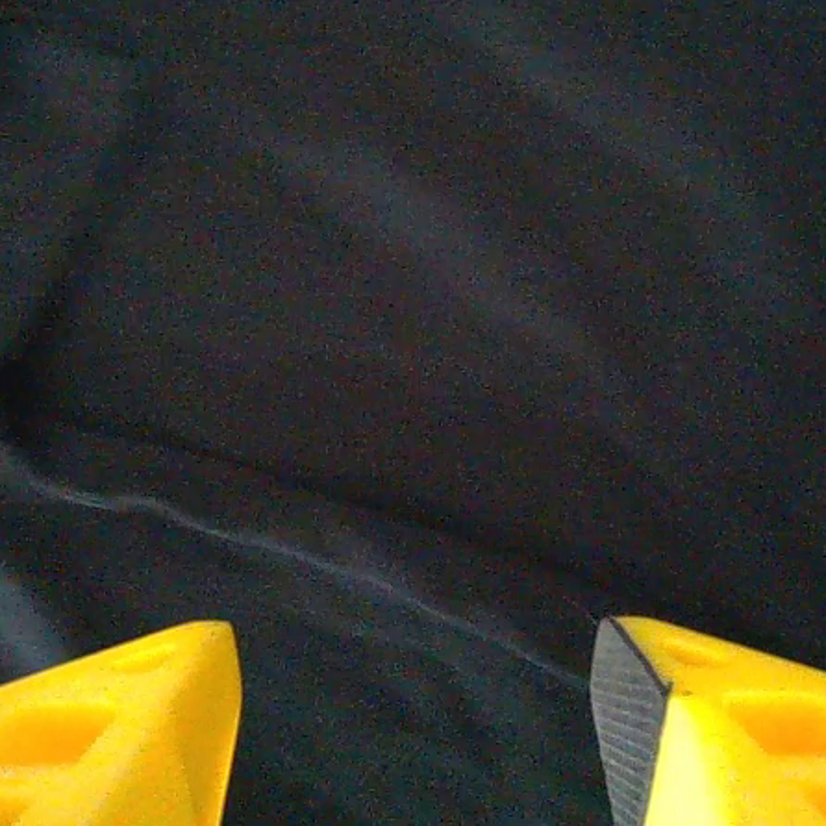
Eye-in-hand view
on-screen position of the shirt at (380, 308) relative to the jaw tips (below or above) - Above.
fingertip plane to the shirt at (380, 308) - 4.7 in.
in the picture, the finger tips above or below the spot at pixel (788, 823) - Above.
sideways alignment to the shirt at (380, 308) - 0.4 in to the left.
